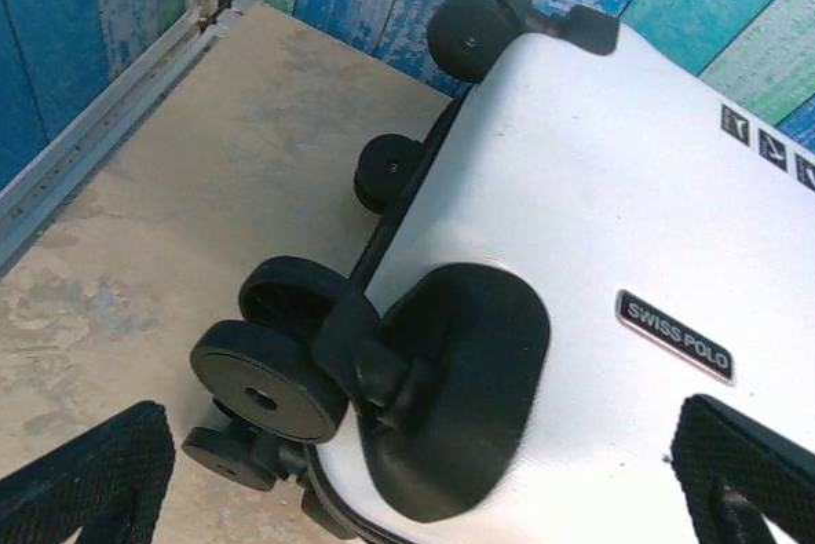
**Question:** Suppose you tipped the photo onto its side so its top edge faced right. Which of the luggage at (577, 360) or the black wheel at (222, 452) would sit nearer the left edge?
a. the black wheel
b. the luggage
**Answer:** a. the black wheel

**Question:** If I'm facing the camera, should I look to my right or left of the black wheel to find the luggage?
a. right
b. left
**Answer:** b. left

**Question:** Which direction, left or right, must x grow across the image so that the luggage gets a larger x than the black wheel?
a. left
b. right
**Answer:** b. right

